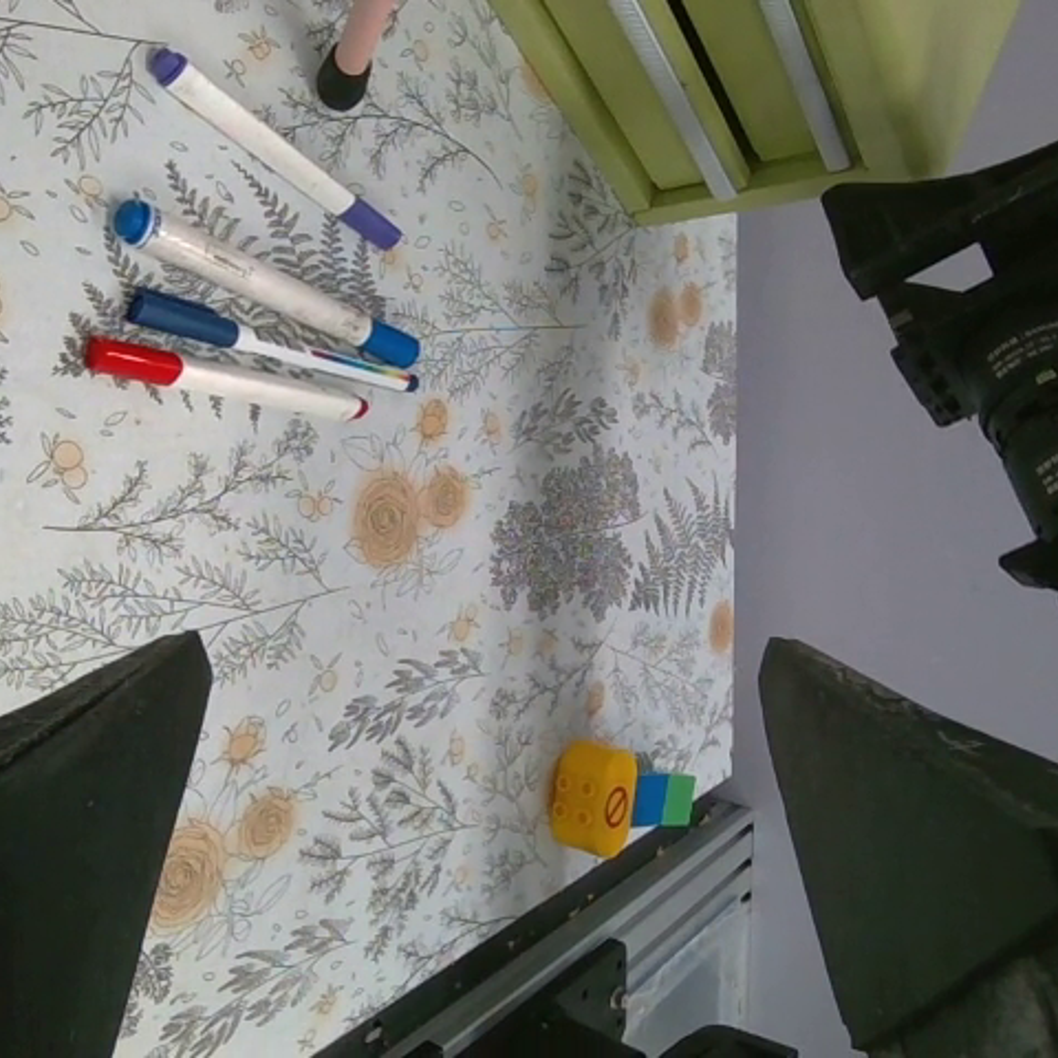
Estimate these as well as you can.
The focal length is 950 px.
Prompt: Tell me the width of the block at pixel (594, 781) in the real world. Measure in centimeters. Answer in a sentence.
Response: To fit around the block at pixel (594, 781), the fingers should spread 4.7 cm.

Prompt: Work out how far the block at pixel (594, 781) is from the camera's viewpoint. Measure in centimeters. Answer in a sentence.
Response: The block at pixel (594, 781) sits 54.2 cm from the camera.

